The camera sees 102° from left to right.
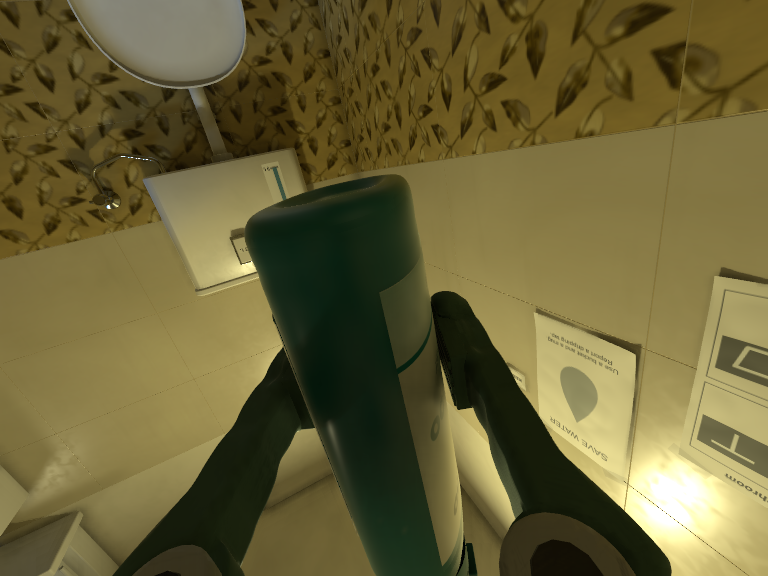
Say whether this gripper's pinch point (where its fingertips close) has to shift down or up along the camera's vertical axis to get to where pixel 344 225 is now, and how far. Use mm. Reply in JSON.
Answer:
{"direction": "up", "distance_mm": 32}

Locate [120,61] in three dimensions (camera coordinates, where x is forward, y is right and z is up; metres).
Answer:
(0.777, -0.659, 0.566)

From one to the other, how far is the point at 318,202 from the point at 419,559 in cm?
11.7

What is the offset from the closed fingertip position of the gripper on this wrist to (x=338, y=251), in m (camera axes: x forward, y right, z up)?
(-0.073, -0.008, 0.027)

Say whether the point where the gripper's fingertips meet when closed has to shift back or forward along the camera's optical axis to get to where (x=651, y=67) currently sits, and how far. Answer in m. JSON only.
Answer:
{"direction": "forward", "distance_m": 0.183}

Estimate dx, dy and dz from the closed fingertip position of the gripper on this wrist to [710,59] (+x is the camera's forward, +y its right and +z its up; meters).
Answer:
(0.145, 0.294, 0.225)

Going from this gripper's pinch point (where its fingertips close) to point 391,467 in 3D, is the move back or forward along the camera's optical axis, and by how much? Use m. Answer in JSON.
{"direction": "back", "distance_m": 0.049}

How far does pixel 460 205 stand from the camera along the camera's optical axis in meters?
0.677

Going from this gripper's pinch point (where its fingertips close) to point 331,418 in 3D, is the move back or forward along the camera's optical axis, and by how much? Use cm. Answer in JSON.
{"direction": "back", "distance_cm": 5.4}

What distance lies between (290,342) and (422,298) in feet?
0.115

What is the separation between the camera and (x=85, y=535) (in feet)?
3.670

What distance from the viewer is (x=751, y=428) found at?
0.344 metres

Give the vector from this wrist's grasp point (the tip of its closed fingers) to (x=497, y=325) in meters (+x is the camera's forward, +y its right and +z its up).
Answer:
(0.570, 0.258, -0.065)

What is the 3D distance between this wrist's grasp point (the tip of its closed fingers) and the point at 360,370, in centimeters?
6.2

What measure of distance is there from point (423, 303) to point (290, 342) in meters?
0.035

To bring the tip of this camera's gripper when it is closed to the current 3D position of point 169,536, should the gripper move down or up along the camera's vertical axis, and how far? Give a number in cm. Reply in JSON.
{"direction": "down", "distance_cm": 3.0}

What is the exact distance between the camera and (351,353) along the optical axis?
0.232 feet

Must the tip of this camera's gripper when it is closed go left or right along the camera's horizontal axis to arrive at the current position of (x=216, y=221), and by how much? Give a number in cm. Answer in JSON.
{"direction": "left", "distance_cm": 49.0}

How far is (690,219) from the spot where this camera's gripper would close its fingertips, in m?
0.392

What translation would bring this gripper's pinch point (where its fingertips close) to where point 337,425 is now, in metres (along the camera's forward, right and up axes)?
(-0.054, -0.011, -0.016)
